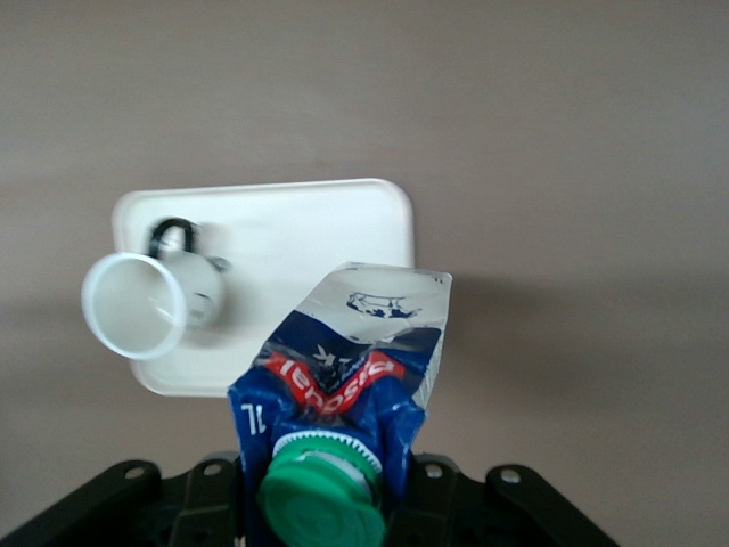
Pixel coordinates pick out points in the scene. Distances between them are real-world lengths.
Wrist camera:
The spot at 603,366 and the spot at 540,320 are 2.9 inches apart.
The spot at 603,366 is at a depth of 16.5 inches.
Comparing the spot at 196,447 with the spot at 485,186, the object at greater depth is the spot at 196,447.
Along the camera's viewing axis, the spot at 540,320 is 16.6 inches out.
